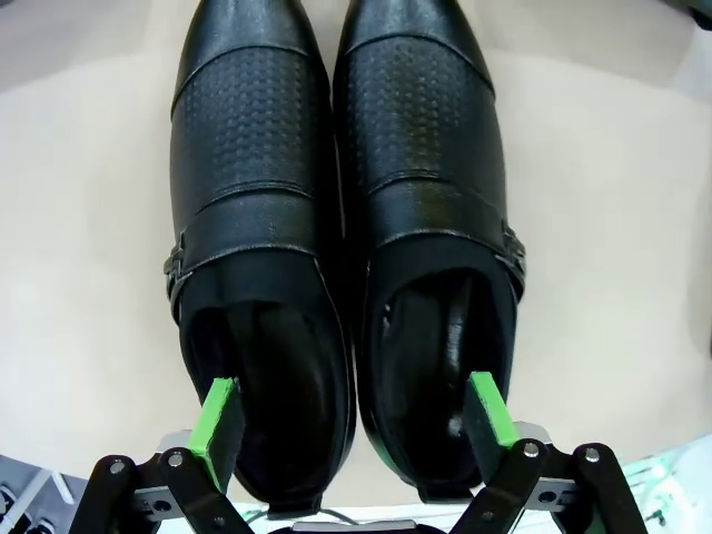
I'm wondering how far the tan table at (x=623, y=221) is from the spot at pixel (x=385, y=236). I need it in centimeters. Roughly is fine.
Approx. 20 cm
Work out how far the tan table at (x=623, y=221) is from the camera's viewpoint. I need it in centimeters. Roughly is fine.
Approx. 23 cm
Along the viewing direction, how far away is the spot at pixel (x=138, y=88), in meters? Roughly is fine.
Approx. 0.20 m
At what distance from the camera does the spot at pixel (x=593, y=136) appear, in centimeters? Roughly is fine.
Approx. 22 cm
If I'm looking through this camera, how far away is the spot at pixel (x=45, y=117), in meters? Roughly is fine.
Approx. 0.19 m
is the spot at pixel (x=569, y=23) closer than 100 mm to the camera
No
